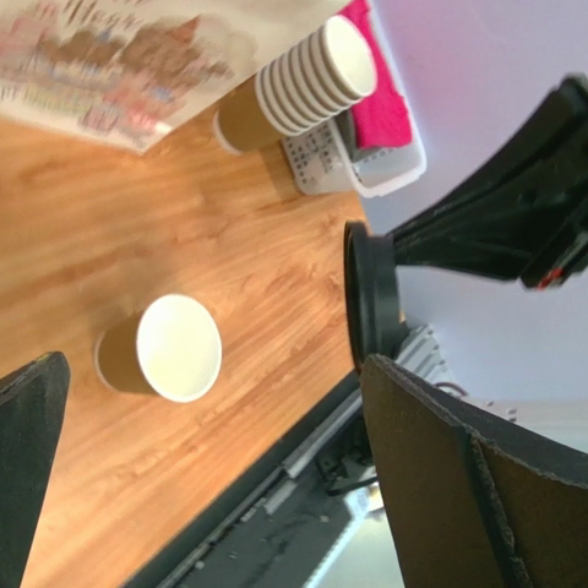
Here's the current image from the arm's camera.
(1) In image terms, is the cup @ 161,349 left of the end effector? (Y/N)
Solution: Y
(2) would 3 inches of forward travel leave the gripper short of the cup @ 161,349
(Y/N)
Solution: Y
